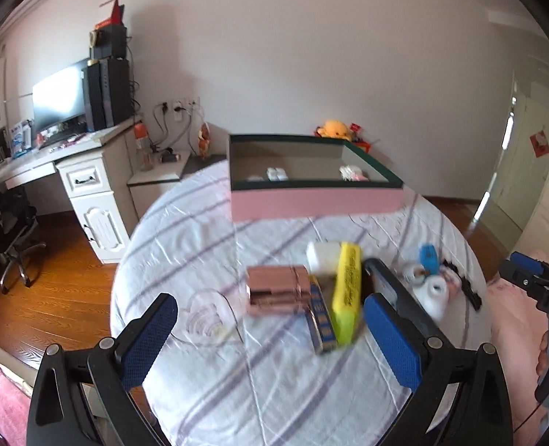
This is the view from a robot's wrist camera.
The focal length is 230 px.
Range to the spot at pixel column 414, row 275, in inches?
7.4
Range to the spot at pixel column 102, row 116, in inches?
30.6
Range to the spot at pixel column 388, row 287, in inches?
7.5
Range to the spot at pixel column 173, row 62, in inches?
38.0
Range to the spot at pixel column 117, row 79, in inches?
29.7
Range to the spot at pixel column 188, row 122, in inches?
47.4
